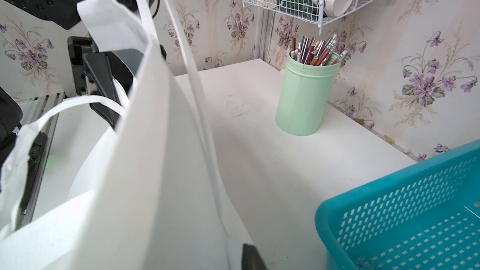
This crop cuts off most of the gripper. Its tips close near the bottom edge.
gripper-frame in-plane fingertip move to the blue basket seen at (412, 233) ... 0.30 m right / 0.17 m down.
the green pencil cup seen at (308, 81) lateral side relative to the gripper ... Right.
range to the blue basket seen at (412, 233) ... 0.31 m.
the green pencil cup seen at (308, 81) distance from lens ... 0.40 m.
